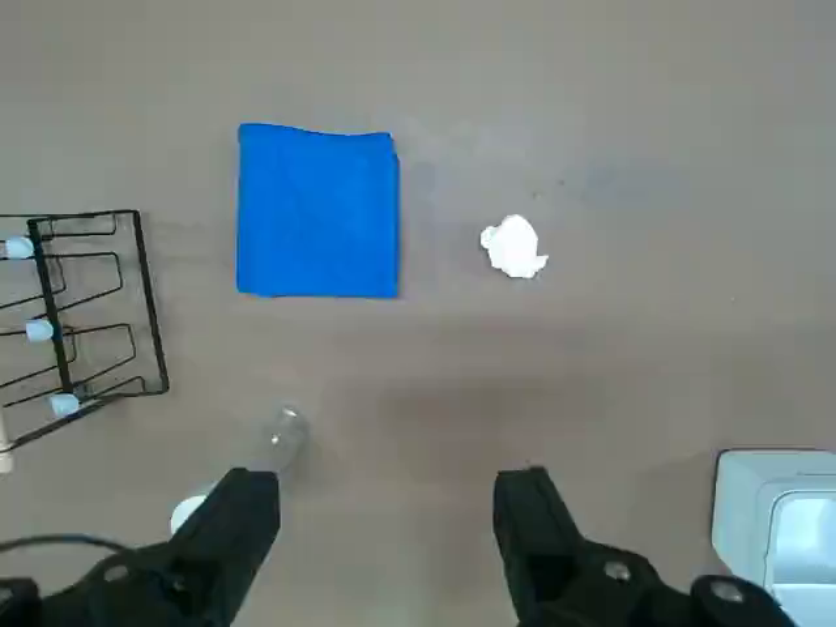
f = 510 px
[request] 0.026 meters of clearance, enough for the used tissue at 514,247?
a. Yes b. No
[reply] b. No
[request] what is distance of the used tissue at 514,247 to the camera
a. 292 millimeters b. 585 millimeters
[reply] b. 585 millimeters
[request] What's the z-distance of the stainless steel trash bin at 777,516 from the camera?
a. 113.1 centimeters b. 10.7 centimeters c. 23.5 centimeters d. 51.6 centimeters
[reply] d. 51.6 centimeters
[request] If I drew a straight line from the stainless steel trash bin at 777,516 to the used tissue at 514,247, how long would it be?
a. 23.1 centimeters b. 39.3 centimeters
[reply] b. 39.3 centimeters
